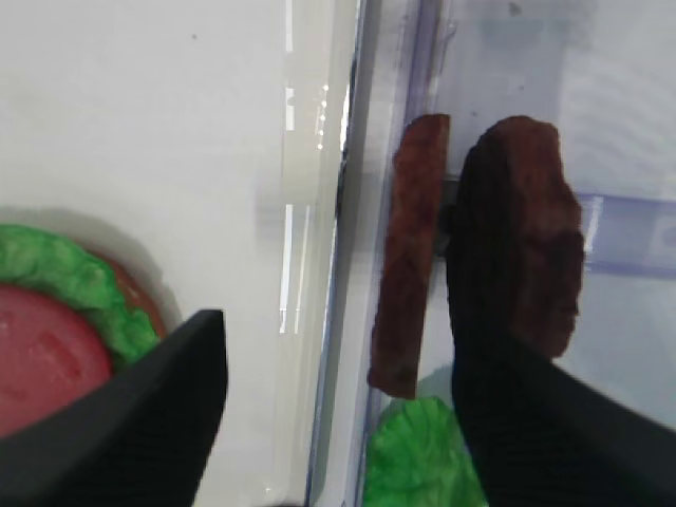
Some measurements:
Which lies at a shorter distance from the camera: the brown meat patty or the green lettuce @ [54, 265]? brown meat patty
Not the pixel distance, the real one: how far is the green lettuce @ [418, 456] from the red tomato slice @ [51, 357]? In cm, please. 16.0
